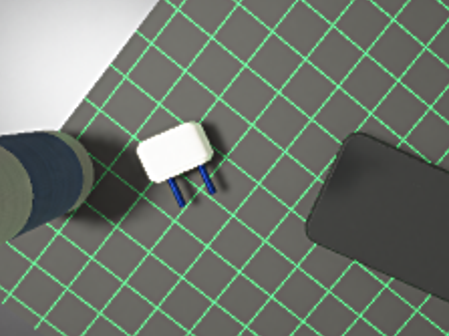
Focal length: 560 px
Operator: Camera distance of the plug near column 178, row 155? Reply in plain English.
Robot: In camera coordinates, the plug near column 178, row 155 has a depth of 31.6 cm.
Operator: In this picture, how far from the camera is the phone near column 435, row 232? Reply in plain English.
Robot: The distance between the lens and the phone near column 435, row 232 is 31.3 cm.
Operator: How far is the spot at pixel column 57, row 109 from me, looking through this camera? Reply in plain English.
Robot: From where the picture was taken, the spot at pixel column 57, row 109 is about 35.1 cm away.
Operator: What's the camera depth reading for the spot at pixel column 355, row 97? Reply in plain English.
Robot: The camera sees the spot at pixel column 355, row 97 at a depth of 31.8 cm.
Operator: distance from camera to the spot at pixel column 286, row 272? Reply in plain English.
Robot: Along the camera's viewing axis, the spot at pixel column 286, row 272 is 33.9 cm out.
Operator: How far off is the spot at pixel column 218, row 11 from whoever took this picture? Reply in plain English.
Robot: The spot at pixel column 218, row 11 is at a depth of 32.5 cm.
